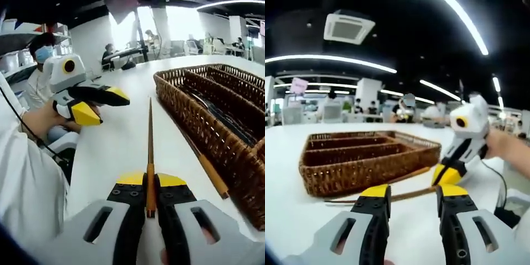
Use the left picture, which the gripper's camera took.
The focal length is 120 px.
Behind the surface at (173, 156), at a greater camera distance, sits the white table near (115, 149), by 1.4 inches.
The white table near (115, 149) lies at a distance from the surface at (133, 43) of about 35.4 inches.
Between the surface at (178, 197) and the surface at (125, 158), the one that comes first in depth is the surface at (178, 197).
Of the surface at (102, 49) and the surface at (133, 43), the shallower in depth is the surface at (133, 43).
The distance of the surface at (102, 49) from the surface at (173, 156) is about 162.0 inches.
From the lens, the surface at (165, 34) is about 110.3 inches away.
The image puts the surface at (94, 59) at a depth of 126.2 inches.
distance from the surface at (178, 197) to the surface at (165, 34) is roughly 174.4 inches
